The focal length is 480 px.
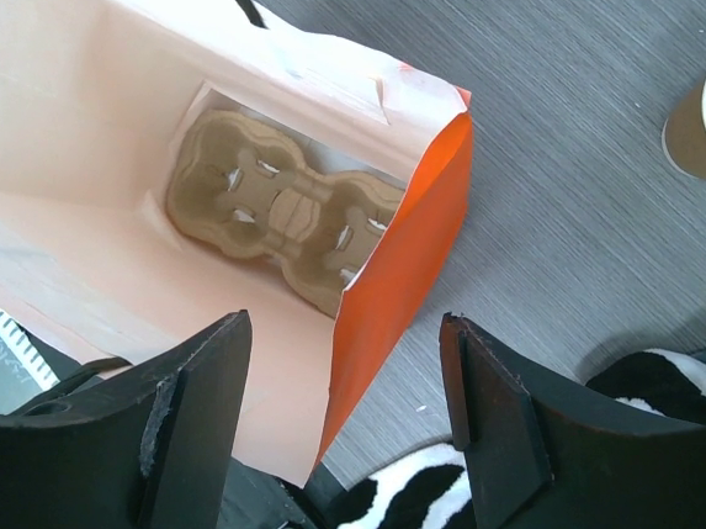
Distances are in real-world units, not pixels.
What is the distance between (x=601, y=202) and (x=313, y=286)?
0.23 meters

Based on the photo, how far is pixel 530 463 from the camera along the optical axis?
0.260ft

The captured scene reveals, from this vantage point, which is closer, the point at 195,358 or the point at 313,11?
the point at 195,358

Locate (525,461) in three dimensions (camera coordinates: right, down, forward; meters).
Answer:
(0.030, 0.034, 0.082)

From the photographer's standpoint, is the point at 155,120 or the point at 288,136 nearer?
the point at 155,120

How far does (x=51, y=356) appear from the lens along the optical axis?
0.45 m

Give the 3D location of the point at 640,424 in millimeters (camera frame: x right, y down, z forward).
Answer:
(39, 22, 65)

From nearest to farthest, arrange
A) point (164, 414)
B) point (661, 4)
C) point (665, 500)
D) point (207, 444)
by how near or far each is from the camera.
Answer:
point (665, 500) < point (164, 414) < point (207, 444) < point (661, 4)

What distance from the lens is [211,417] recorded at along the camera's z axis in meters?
0.11

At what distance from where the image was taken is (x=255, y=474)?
0.42m

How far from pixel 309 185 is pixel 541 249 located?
0.607ft

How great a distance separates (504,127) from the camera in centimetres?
37.0

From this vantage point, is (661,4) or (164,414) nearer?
(164,414)

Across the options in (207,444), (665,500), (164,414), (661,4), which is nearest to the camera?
(665,500)

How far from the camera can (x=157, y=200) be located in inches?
15.79

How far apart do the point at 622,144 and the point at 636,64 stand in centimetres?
5.9

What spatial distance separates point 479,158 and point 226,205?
0.687 feet

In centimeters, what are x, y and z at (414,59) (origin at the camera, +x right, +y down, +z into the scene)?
(4.9, -16.2, 38.1)

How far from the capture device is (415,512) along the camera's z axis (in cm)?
36.4

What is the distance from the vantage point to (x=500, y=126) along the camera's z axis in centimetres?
37.1

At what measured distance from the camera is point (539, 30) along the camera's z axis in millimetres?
363

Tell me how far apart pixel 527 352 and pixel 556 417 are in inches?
12.65

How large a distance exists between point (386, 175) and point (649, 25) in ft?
0.72
